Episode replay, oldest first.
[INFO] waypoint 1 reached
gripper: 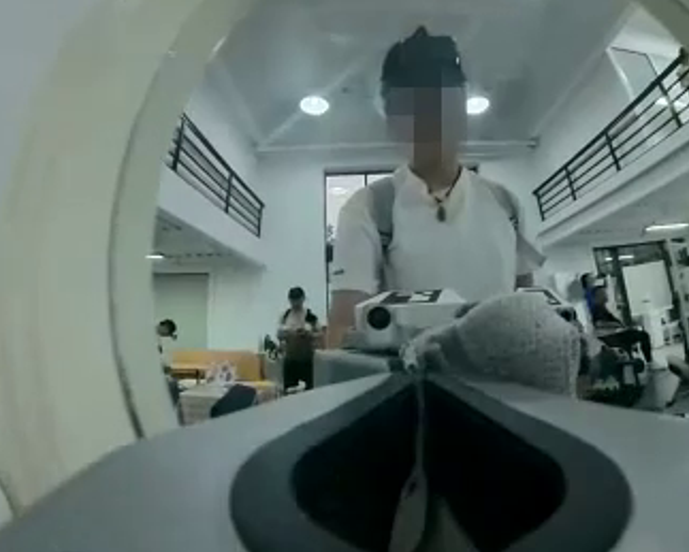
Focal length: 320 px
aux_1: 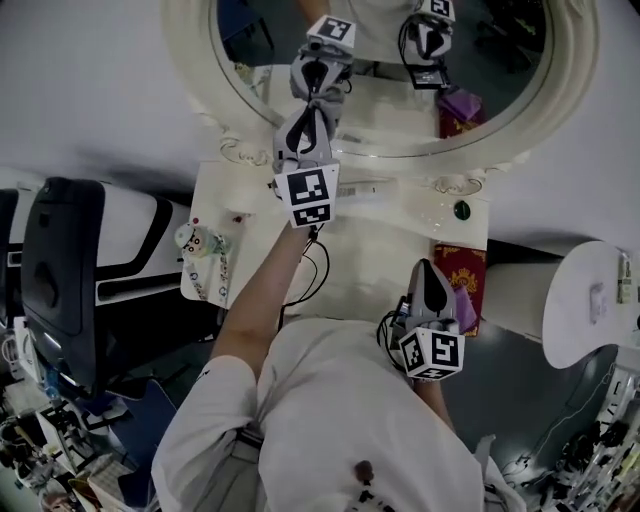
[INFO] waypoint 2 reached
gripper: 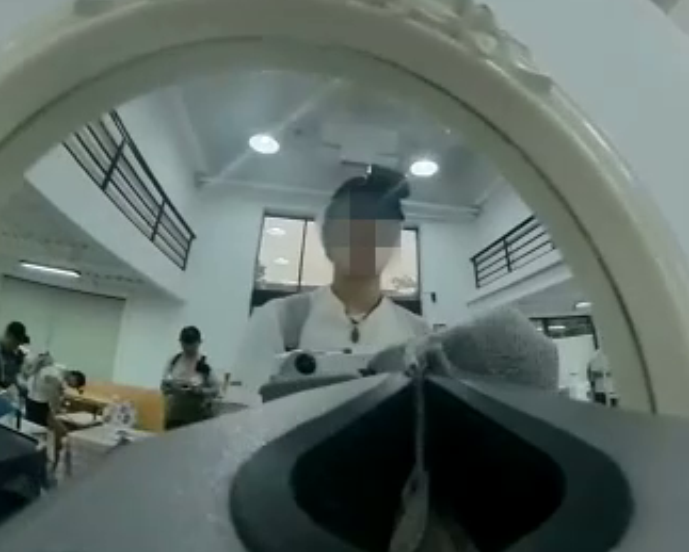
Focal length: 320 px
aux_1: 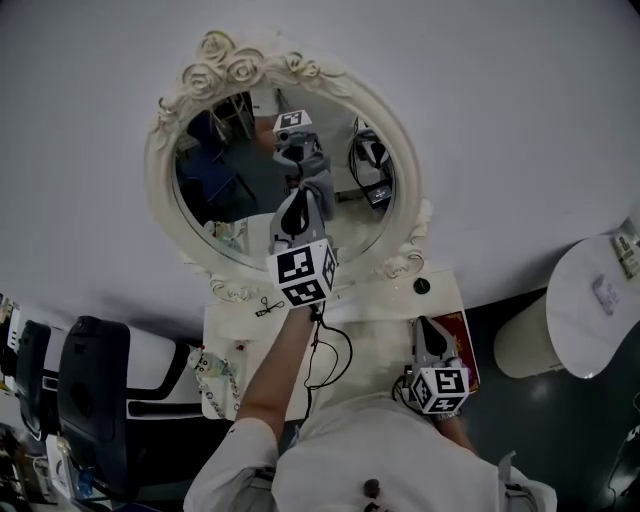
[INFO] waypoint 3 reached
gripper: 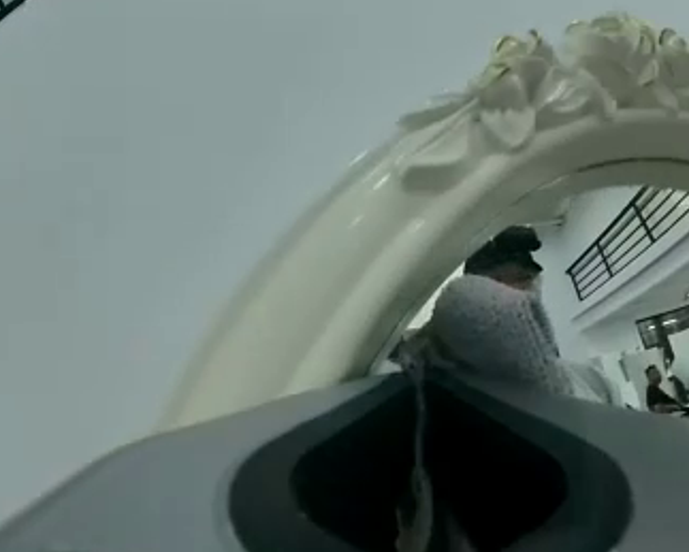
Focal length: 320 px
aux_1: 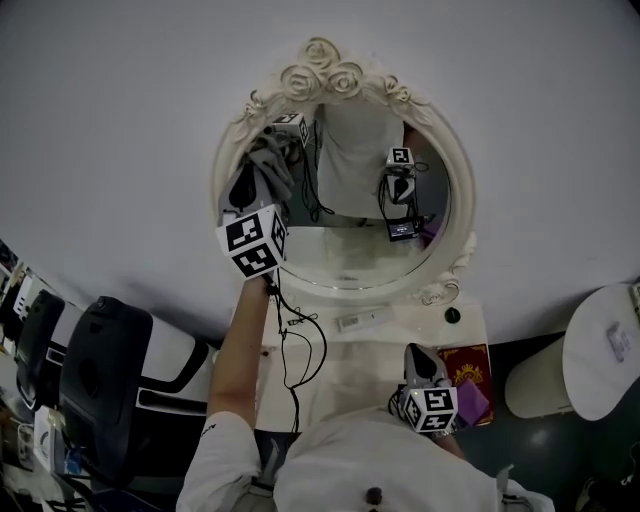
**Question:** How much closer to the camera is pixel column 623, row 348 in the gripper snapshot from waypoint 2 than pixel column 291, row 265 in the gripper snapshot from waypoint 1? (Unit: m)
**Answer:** 5.845 metres

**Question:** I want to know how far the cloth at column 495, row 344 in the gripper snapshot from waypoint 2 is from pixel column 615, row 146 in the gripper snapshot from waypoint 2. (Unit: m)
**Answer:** 0.166 metres

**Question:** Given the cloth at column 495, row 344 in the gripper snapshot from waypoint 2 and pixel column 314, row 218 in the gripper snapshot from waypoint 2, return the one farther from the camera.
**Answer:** pixel column 314, row 218 in the gripper snapshot from waypoint 2

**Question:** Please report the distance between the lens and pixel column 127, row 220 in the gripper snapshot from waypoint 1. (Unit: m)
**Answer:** 0.140 metres

